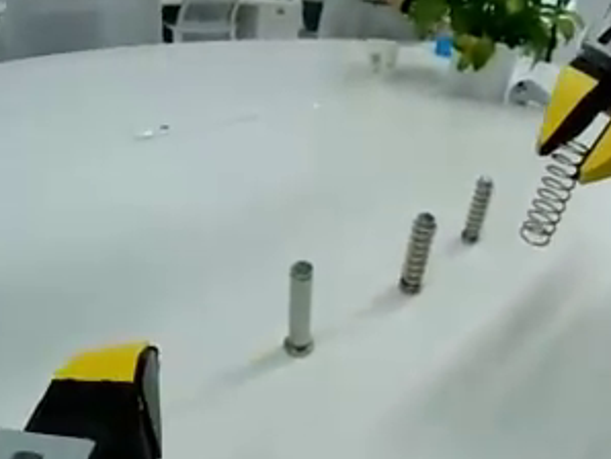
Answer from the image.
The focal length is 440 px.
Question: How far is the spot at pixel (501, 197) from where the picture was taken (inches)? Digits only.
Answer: 17

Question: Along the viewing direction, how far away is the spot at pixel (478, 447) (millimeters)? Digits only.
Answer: 186

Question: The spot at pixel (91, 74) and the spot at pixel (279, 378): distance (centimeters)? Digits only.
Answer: 73

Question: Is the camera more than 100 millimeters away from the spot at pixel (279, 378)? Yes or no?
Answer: Yes.

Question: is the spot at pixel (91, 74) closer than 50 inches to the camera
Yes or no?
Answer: Yes.

